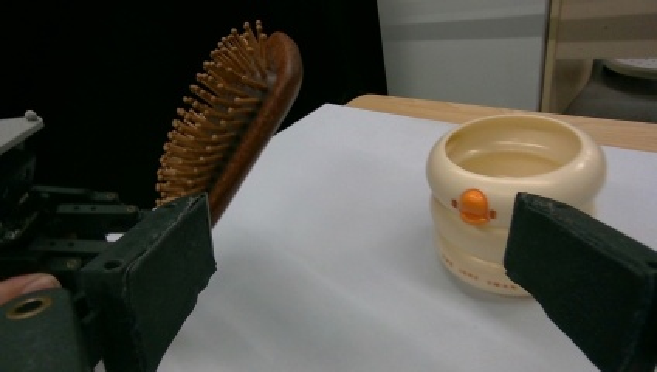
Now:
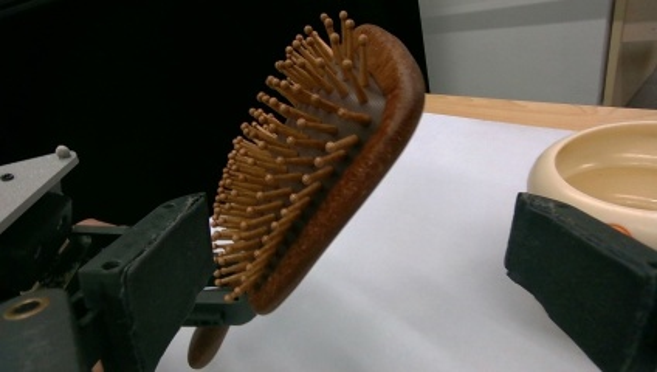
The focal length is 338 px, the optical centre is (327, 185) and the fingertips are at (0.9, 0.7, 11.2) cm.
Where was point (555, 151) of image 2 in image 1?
[448, 137]
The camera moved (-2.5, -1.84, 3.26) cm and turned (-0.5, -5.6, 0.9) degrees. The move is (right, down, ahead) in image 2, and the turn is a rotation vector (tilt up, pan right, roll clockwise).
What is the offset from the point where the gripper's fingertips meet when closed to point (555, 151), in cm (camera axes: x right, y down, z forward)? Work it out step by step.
Match in image 1: (448, 137)
Lens distortion: small
Corrected for the turn = (448, 137) rotated by (0.5, 5.6, -0.9) degrees = (486, 130)
Disparity in x = 486 - 555 = -69 px
Pixels from centre = 486 - 327 = 159 px
Depth = (focal length * move right - pixels from centre * move ahead) / disparity = (338 * (-2.5) - 159 * 3.26) / (-69) = (-845 - 518.34) / (-69) = -1363.34 / (-69) = 19.8 cm
Right of the camera = (x - centre x) * depth / focal length = (555 - 327) * 19.8 / 338 = 13.4 cm
Down from the camera = (y - centre y) * depth / focal length = (151 - 185) * 19.8 / 338 = -2.0 cm
From the fingertips = (right, down, depth) - fingertips = (13.4, -2.0, 19.8) - (0.9, 0.7, 11.2) = (12.5, -2.7, 8.6) cm
Between the fingers? no
